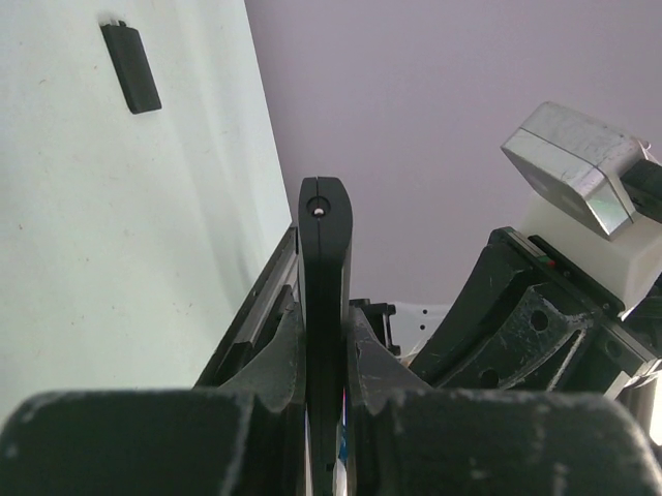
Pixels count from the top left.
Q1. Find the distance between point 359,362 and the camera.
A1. approximately 3.7 inches

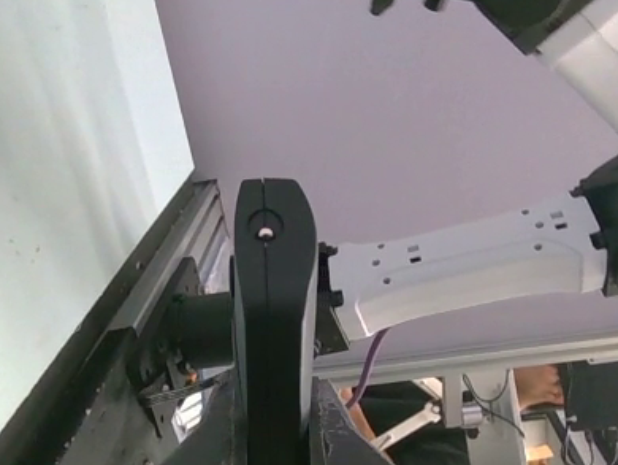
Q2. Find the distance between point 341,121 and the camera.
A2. approximately 30.2 inches

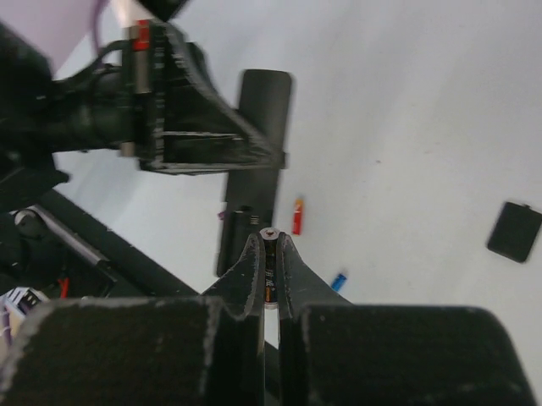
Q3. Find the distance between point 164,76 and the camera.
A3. approximately 8.8 inches

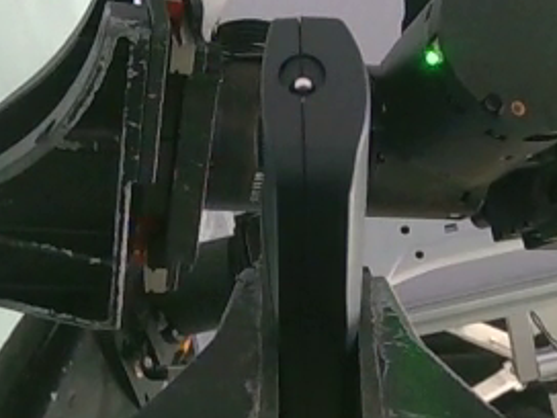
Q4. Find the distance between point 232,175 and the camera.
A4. approximately 10.5 inches

